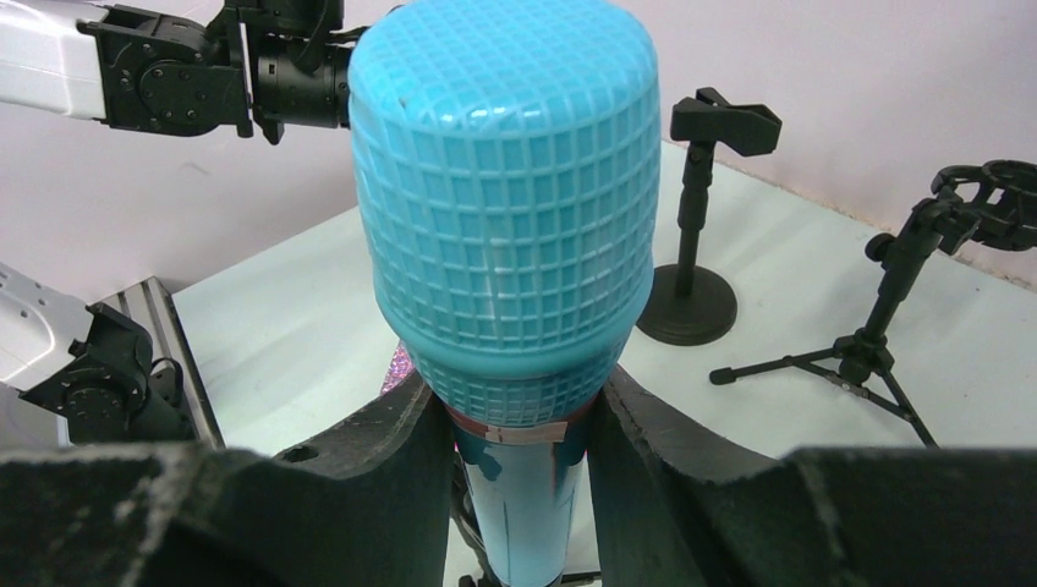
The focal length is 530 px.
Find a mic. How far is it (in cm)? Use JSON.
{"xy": [505, 86], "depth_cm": 5.7}
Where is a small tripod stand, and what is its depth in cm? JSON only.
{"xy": [948, 220], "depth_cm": 32.0}
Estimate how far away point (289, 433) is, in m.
0.507
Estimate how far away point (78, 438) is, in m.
0.420
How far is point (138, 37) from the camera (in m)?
0.290
